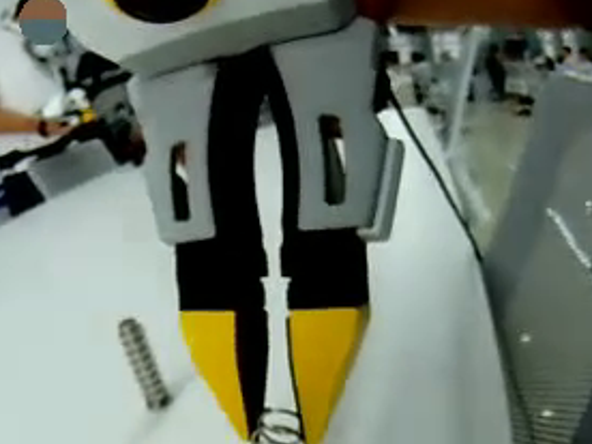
### does point <385, 380> sit further than 400mm away from the lens
Write 1 for yes and 0 for no.
0

### From the camera's viewpoint, is point <434, 442> closer in than point <262, 37>? Write 1 for yes and 0 for no.
0

### Check which of point <176, 198> and point <378, 346> is farther from the camera.
Of the two, point <176, 198> and point <378, 346>, the farther is point <378, 346>.

### From where this photo was taken, how far away is point <234, 389> in millimetres?
Along the camera's viewing axis, point <234, 389> is 133mm out.

### Depth estimate for point <316, 206>, please. I need it in millimetres.
From the viewpoint of this photo, point <316, 206> is 127mm away.

### If you measured straight from point <434, 442> to point <385, 380> with a ruler, what would you get in millimetres?
The distance separating point <434, 442> and point <385, 380> is roughly 55mm.

